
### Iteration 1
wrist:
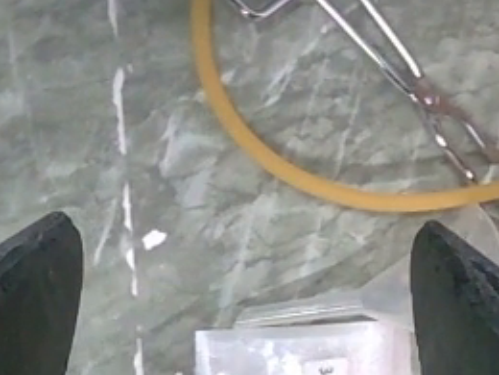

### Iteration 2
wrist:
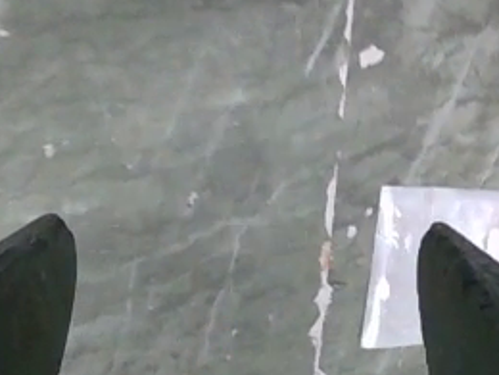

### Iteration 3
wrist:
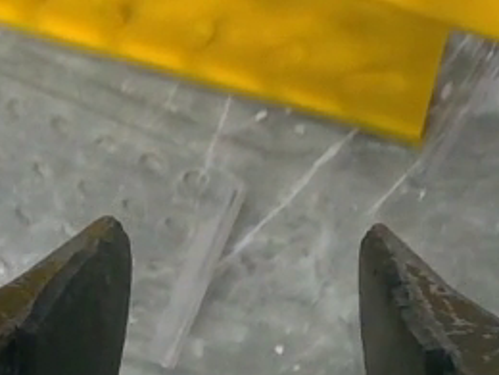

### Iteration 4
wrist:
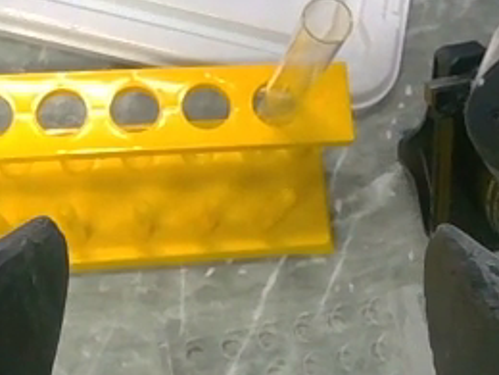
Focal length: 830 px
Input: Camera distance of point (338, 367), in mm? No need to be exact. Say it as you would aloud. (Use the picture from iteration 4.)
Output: Four hundred forty-four millimetres.
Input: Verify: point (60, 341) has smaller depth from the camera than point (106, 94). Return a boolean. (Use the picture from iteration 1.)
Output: True
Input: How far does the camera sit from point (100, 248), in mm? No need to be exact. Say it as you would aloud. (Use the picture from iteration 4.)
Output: Four hundred thirty-one millimetres.
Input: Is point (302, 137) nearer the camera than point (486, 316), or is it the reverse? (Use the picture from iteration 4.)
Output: Point (486, 316).
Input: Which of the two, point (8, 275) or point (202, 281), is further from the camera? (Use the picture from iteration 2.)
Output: Point (202, 281).
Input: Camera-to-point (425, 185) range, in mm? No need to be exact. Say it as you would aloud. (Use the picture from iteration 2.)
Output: Two hundred ninety millimetres.
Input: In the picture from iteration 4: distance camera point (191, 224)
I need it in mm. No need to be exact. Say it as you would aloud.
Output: Four hundred thirty-nine millimetres.
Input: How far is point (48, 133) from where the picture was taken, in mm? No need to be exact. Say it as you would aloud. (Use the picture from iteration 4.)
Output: Three hundred sixty-six millimetres.
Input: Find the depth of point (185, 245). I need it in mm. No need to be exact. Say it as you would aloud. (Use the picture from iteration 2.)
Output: Two hundred sixty-six millimetres.
